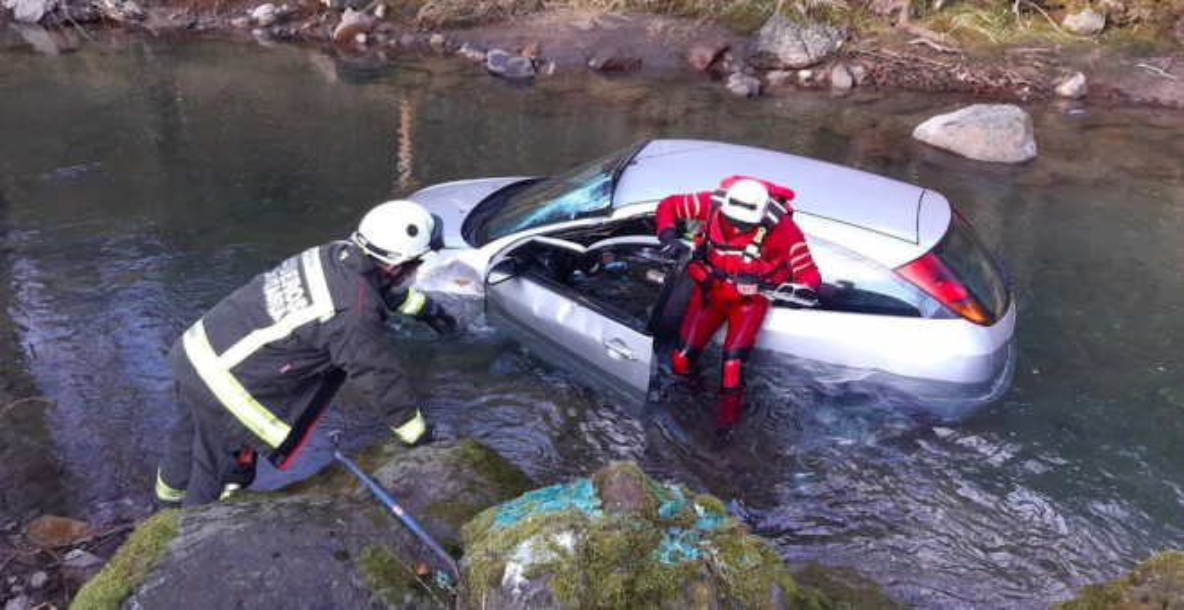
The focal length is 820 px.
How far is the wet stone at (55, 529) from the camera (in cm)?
412.1
